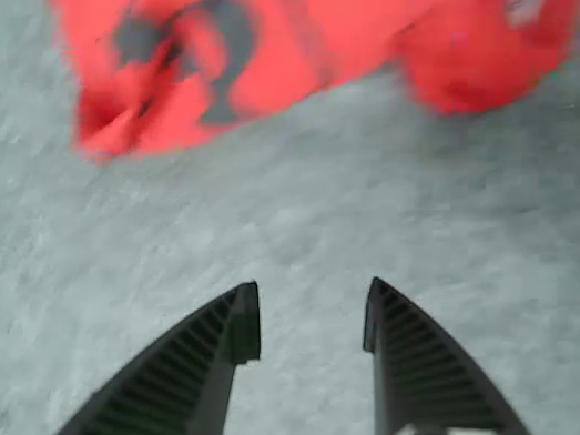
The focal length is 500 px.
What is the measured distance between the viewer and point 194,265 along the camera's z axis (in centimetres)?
26.6

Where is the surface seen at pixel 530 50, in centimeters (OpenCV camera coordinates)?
(9.9, -6.9, 20.7)

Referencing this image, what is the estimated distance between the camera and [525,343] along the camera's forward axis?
235mm

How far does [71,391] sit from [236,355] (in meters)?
0.21

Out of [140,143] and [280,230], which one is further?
[280,230]

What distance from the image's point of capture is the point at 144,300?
0.27m

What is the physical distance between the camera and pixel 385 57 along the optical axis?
19.4 cm

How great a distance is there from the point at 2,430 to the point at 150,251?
0.14m

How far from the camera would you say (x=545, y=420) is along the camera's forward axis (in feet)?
0.77

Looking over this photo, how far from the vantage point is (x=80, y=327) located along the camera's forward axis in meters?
0.28

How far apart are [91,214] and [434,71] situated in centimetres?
19.2

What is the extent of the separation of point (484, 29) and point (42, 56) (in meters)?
0.23

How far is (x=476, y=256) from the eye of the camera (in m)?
0.24

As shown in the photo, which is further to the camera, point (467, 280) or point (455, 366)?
point (467, 280)

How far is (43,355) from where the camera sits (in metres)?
0.29

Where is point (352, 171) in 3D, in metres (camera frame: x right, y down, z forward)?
(0.031, -0.023, 0.246)

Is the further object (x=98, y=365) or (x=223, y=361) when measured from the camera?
(x=98, y=365)
